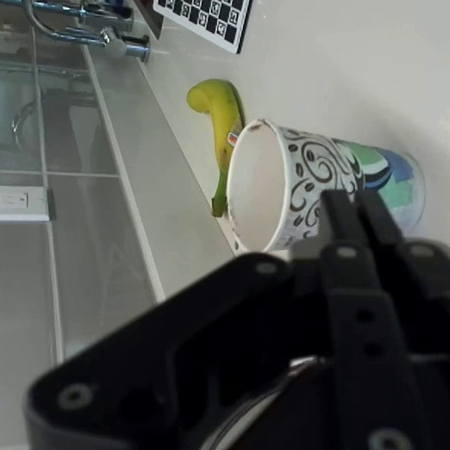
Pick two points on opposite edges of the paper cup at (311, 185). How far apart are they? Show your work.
Physical span ≈ 13.5 cm
Edges: (227, 185), (423, 185)
Apparent span = 423 - 227 = 196 px
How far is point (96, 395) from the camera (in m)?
0.085
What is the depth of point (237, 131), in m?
0.666
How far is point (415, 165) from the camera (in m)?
0.391
